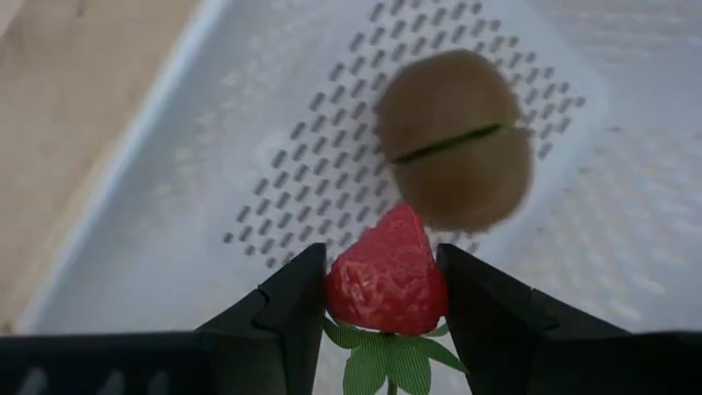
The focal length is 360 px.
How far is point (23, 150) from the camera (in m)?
0.143
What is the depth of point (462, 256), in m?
0.094
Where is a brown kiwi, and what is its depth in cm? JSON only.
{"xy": [450, 98], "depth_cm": 12.0}
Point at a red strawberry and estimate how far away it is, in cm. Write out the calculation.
Location: (386, 295)
Endpoints: (356, 243), (429, 331)
Size in the image = √((429 - 356)² + (331 - 243)²) = 114 px
Real size ≈ 2.9 cm
Distance = focal length × real size / size in the image = 360 × 2.9 / 114 = 9.2 cm
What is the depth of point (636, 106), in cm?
15.0
